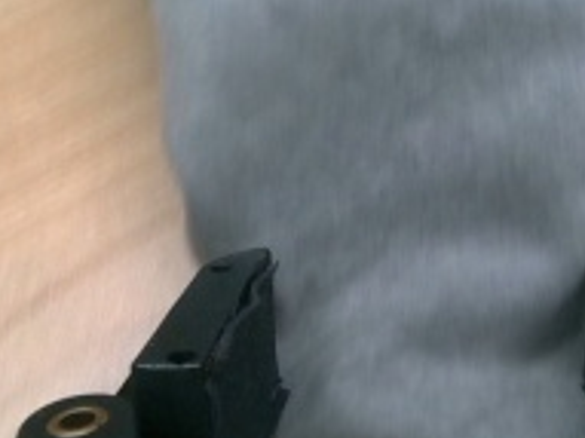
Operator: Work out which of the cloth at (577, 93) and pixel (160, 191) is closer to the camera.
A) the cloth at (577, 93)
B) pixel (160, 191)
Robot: A
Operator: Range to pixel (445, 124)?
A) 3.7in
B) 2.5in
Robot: A
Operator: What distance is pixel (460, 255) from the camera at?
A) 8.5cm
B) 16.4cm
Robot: A
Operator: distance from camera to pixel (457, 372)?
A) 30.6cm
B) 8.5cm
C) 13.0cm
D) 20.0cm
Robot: B
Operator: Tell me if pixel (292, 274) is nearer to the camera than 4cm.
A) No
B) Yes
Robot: A
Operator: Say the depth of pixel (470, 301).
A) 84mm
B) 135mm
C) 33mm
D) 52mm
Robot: A
